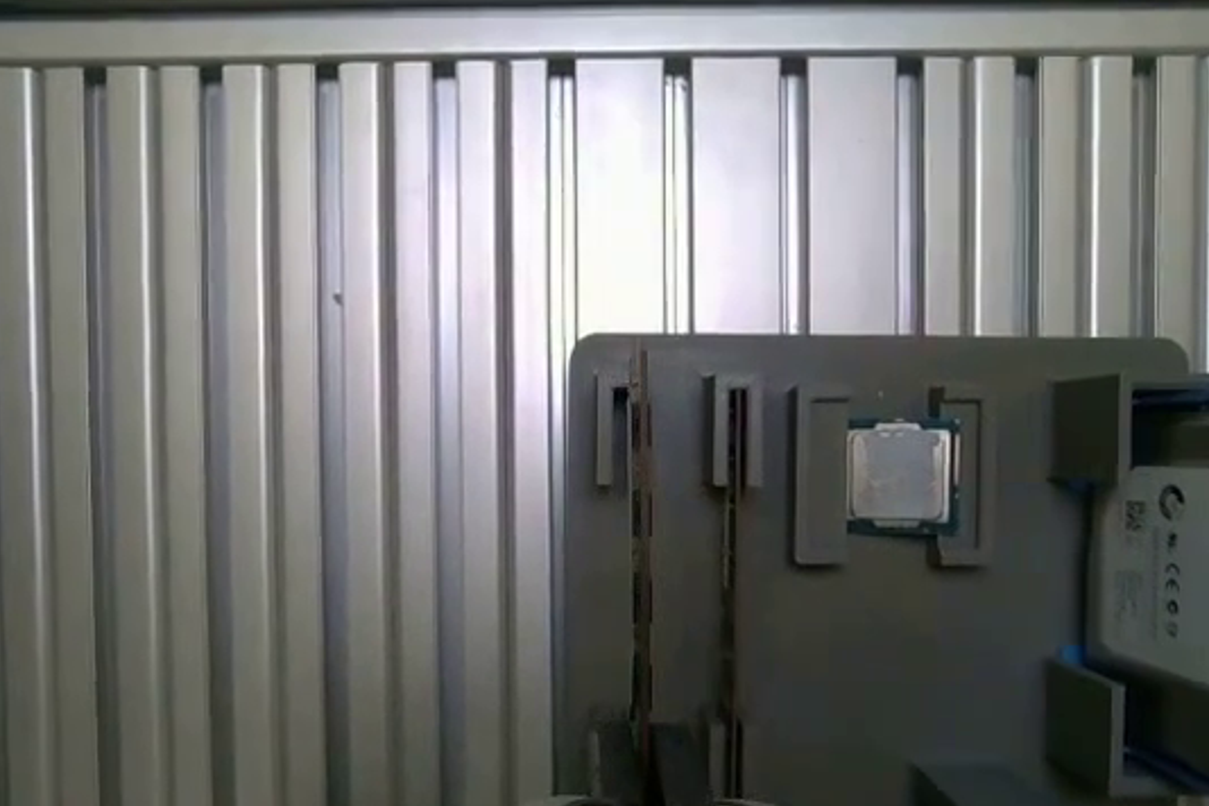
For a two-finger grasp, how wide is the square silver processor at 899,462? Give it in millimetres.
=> 32
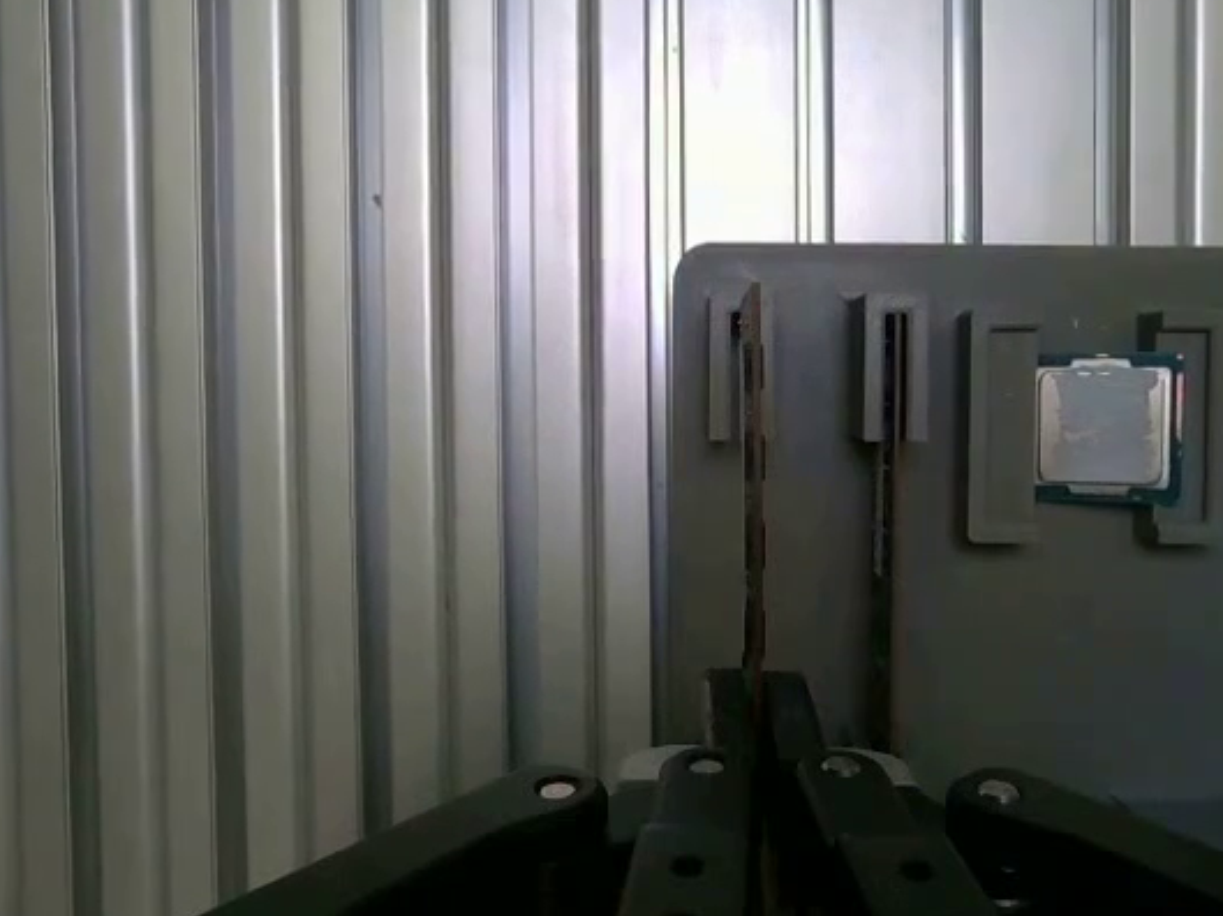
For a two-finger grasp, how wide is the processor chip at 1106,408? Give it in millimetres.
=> 33
